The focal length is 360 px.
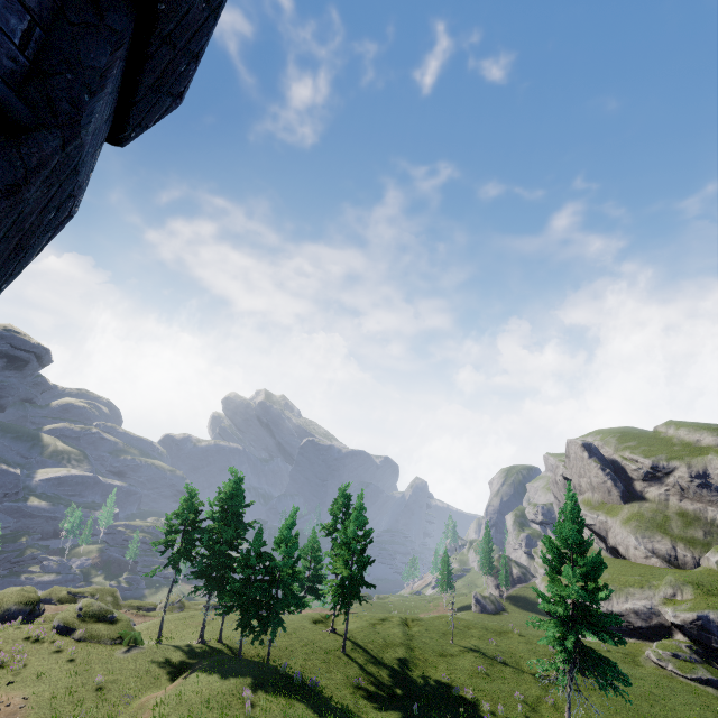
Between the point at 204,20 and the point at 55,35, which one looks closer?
the point at 55,35

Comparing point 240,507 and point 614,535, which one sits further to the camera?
point 614,535

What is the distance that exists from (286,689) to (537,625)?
53.6 feet

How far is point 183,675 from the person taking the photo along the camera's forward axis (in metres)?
24.2

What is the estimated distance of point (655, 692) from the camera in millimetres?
30859

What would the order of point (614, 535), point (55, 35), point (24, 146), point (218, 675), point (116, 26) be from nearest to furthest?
point (24, 146), point (55, 35), point (116, 26), point (218, 675), point (614, 535)

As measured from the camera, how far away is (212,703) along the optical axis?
19938 mm

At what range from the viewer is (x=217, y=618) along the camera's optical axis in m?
37.3

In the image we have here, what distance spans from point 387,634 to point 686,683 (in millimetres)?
27487

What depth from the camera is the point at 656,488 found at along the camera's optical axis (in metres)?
61.1

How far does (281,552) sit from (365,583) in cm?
937

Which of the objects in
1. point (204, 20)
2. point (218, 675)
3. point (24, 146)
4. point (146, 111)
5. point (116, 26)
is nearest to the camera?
point (24, 146)

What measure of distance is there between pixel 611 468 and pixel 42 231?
8845cm

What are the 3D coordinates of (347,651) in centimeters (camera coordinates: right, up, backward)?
(-104, -2582, -3172)

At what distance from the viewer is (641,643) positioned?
41.1 m

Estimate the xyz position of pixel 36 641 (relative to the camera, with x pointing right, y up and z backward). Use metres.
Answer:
(-24.12, -21.10, -26.84)

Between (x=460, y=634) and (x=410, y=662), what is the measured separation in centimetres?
970

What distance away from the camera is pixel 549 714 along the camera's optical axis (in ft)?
88.7

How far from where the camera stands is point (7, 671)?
2317 cm

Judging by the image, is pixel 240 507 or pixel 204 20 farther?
pixel 240 507

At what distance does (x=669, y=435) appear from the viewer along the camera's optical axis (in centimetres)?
6975

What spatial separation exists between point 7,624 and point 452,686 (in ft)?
118

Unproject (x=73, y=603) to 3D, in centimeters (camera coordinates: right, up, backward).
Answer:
(-4170, -3564, -5244)
